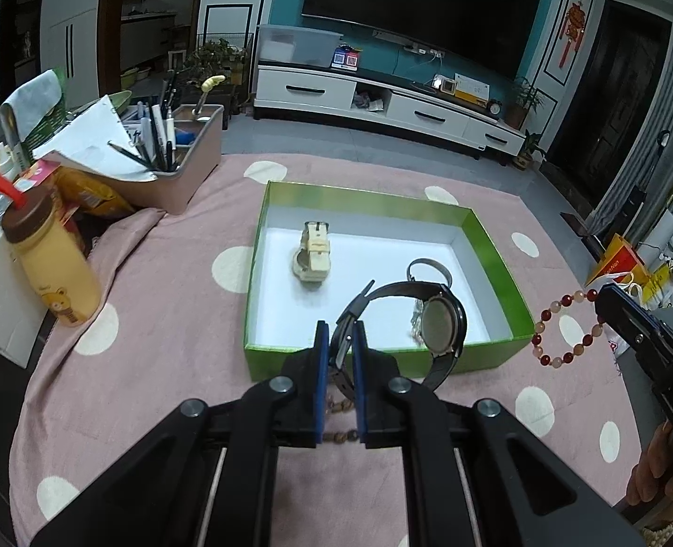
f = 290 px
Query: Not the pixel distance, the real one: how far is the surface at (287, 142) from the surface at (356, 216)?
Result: 132 centimeters
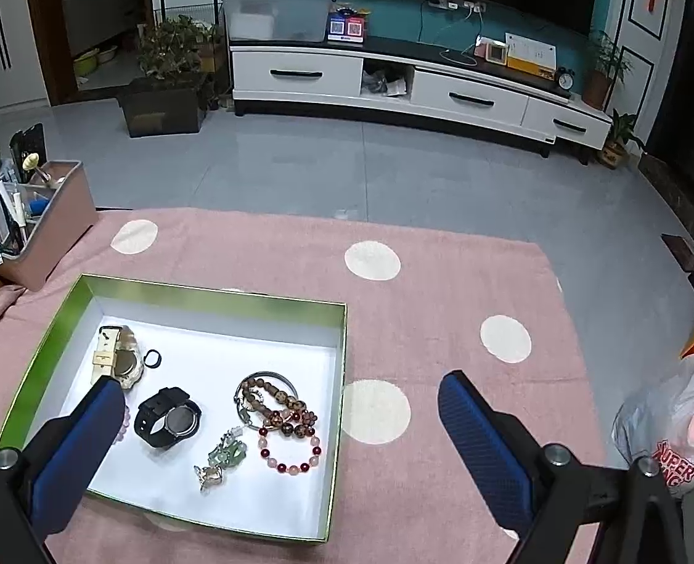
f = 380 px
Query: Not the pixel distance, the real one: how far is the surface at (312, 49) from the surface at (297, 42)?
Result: 8 centimeters
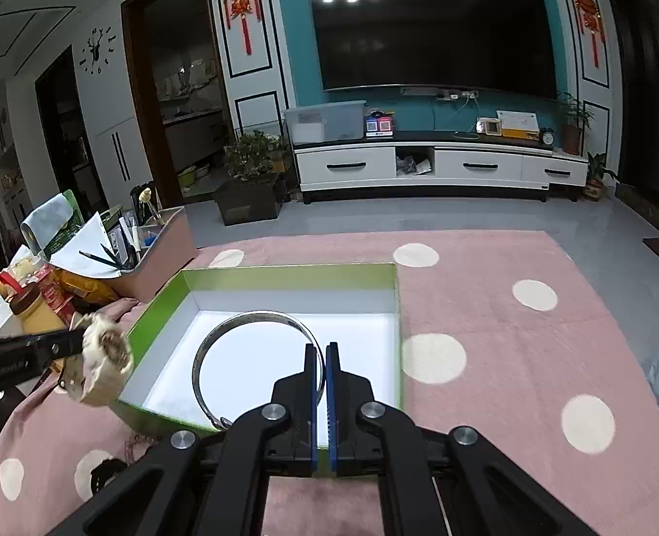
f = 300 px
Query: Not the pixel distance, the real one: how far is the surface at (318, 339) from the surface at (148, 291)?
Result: 32 centimeters
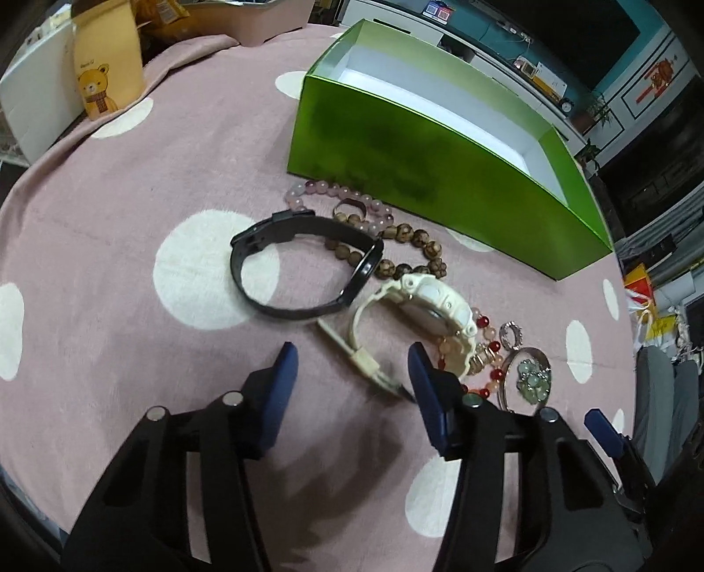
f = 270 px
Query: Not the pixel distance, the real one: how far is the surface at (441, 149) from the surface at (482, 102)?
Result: 22 centimeters
